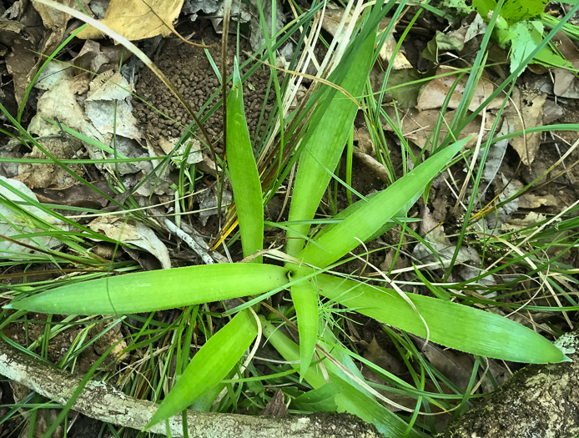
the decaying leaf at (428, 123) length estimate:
3.1 inches
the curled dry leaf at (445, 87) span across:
1.0 inches
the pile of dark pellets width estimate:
3.5 inches
